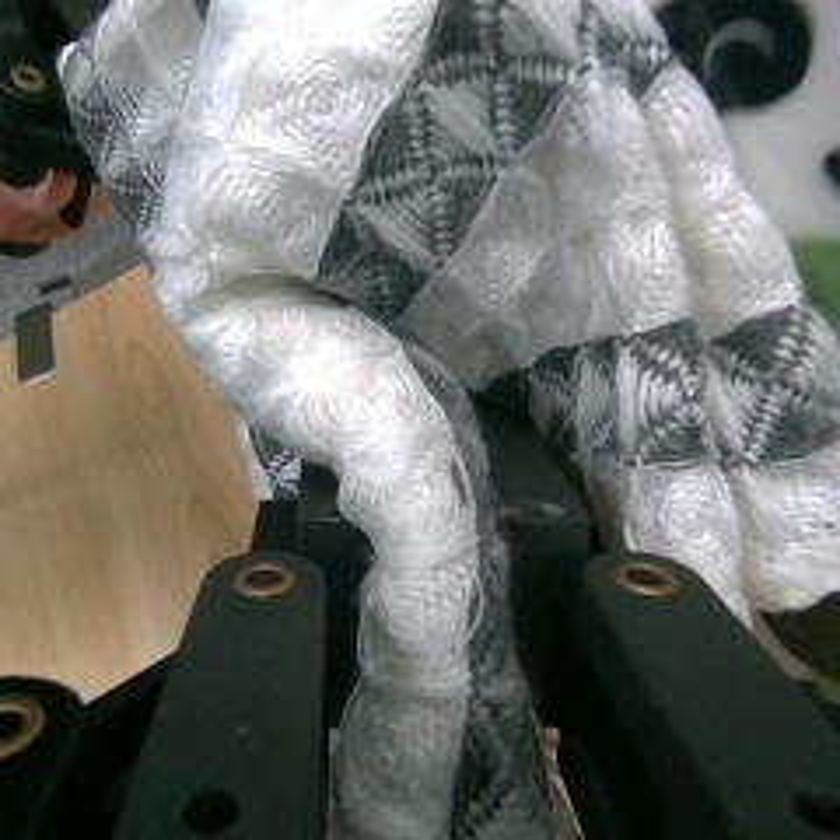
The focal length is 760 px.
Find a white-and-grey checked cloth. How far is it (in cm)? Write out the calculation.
Pixel: (516, 278)
Edge pixels: (266, 443), (790, 255)
Span in pixels = sqrt((790 - 266)^2 + (443 - 255)^2) = 557 px
Real span ≈ 5.9 cm
Distance from the camera = focal length * real span / span in pixels = 760 * 5.9 / 557 = 8.1 cm
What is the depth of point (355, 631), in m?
0.08
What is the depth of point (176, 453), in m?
0.35
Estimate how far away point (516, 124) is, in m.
0.07
